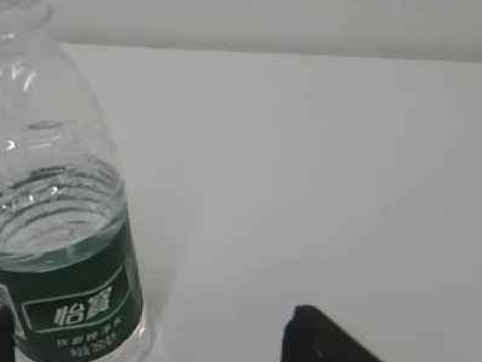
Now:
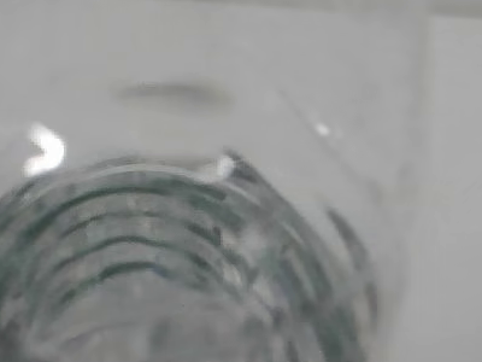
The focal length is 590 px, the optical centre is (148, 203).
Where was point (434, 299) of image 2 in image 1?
[225, 213]
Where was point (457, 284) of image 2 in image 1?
[237, 204]
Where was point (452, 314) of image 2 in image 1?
[234, 219]
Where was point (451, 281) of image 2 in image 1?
[234, 203]
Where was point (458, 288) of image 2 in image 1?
[238, 206]
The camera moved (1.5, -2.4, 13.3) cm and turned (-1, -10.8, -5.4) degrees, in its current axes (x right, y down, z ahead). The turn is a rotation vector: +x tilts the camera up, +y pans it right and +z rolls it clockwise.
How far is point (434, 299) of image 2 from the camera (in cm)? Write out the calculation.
In image 1: (225, 213)
Lens distortion: small
With the camera's turn undone = (225, 213) rotated by (1, 10.8, 5.4) degrees = (341, 216)
Shift in x = 341 - 434 = -93 px
Pixels from centre = 341 - 148 = 193 px
Depth = (focal length * move right - pixels from centre * move ahead) / shift = (590 * 1.5 - 193 * 13.3) / (-93) = (885 - 2566.9) / (-93) = -1681.9 / (-93) = 18.1 cm
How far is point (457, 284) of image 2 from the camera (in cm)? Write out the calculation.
In image 1: (237, 204)
Lens distortion: small
With the camera's turn undone = (237, 204) rotated by (1, 10.8, 5.4) degrees = (355, 208)
Shift in x = 355 - 457 = -102 px
Pixels from centre = 355 - 148 = 207 px
Depth = (focal length * move right - pixels from centre * move ahead) / shift = (590 * 1.5 - 207 * 13.3) / (-102) = (885 - 2753.1) / (-102) = -1868.1 / (-102) = 18.3 cm
